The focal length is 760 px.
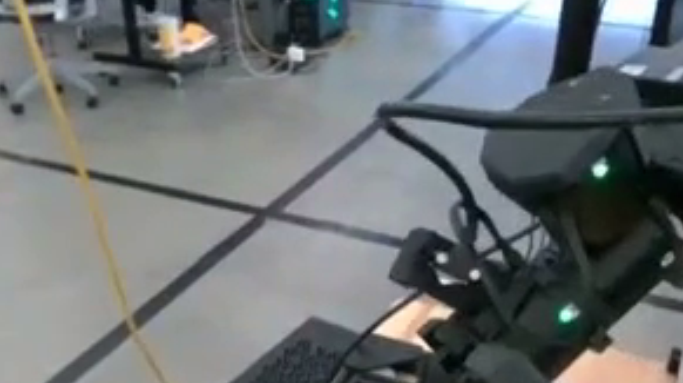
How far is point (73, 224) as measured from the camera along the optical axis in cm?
289.1

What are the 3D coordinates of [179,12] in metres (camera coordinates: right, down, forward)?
(-0.975, -1.054, 4.679)

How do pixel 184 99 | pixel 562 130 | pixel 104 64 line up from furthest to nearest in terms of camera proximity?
1. pixel 104 64
2. pixel 184 99
3. pixel 562 130

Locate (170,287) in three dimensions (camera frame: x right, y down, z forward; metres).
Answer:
(-0.567, 0.319, 2.478)

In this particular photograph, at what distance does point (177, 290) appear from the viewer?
247.5 centimetres

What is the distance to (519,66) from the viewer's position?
459.5 cm

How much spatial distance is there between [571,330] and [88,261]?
2.47m

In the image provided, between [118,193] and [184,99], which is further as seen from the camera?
[184,99]

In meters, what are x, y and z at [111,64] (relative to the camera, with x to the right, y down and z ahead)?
(-1.378, -0.746, 4.619)

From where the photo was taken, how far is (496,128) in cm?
37.8

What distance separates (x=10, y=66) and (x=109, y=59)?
2.287 ft

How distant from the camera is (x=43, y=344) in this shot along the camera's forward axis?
2202 mm

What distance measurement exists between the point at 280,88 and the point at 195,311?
87.43 inches

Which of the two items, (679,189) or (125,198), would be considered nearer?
(679,189)

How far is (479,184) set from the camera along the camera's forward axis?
317.6 cm

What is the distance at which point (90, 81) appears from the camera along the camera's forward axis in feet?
14.18

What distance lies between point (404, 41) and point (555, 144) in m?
4.93

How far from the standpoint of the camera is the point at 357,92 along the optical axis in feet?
14.00

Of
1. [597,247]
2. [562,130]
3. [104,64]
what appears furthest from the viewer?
[104,64]

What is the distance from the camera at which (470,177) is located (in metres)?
3.24

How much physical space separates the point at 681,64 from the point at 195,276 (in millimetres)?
1859

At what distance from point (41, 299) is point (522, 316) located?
2304 mm

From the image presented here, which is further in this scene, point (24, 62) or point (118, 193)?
point (24, 62)
